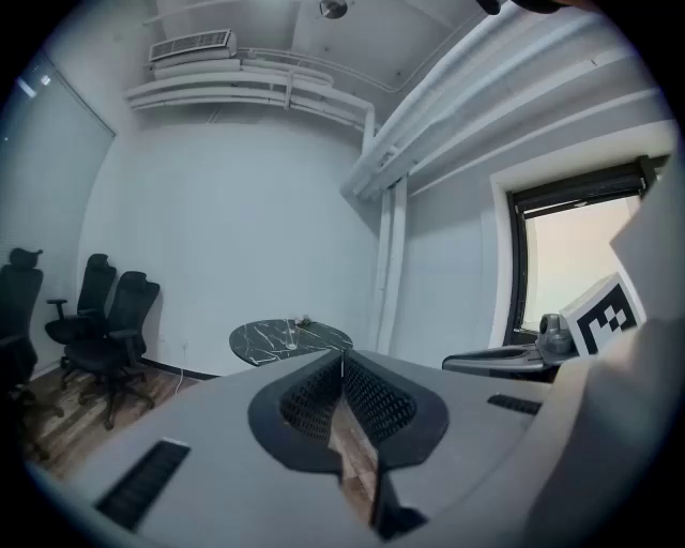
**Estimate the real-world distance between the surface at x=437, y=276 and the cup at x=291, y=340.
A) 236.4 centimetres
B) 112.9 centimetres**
B

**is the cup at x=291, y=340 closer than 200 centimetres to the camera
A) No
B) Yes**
B

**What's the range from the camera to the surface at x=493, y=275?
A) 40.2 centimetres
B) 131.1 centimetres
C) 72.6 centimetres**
C

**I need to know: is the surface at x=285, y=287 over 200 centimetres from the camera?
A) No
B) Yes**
A

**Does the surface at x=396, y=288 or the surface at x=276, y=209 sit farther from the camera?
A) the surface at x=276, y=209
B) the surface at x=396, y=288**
A

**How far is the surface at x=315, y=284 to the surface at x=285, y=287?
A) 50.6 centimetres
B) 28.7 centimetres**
B

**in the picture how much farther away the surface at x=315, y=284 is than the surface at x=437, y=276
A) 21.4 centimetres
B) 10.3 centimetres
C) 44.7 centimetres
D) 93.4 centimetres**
C

